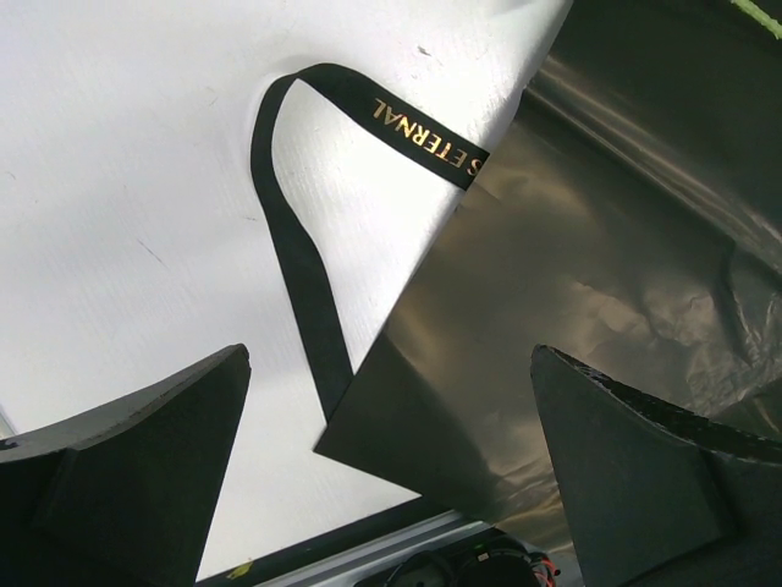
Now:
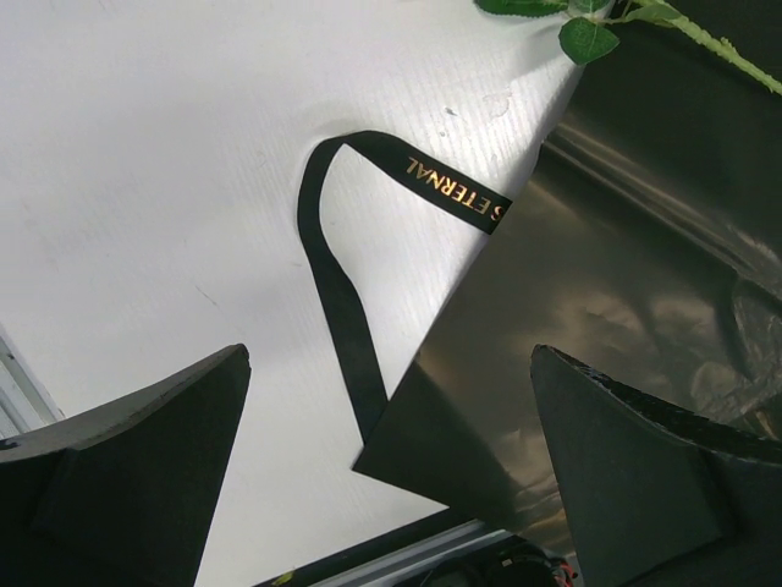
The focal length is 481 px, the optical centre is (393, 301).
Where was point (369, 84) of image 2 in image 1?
[332, 16]
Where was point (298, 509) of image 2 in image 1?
[255, 494]
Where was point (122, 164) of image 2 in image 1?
[52, 96]
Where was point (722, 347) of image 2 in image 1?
[719, 326]
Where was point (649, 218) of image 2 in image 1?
[641, 179]
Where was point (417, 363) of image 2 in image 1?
[385, 334]
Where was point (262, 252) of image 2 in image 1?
[212, 203]
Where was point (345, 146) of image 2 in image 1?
[300, 82]
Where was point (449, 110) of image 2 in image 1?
[421, 49]
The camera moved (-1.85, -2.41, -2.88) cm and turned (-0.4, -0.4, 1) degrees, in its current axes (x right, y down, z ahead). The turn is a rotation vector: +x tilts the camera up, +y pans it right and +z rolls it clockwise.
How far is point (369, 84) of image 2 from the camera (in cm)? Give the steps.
Match in image 1: (332, 16)
Lens distortion: small
Without the rotation = (332, 16) rotated by (0.4, 0.4, -1) degrees = (330, 13)
Disparity in y = 13 - 84 = -71 px
Pixels from centre = 13 - 301 = -288 px
Depth = (focal length * move down - pixels from centre * move ahead) / disparity = (481 * (-2.41) - (-288) * (-2.88)) / (-71) = (-1159.21 - 829.44) / (-71) = -1988.65 / (-71) = 28.0 cm
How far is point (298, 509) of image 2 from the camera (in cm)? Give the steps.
Match in image 1: (255, 494)
Lens distortion: small
Without the rotation = (255, 494) rotated by (0.4, 0.4, -1) degrees = (262, 492)
Disparity in x = 262 - 298 = -36 px
Pixels from centre = 262 - 393 = -131 px
Depth = (focal length * move right - pixels from centre * move ahead) / disparity = (481 * (-1.85) - (-131) * (-2.88)) / (-36) = (-889.85 - 377.28) / (-36) = -1267.13 / (-36) = 35.2 cm
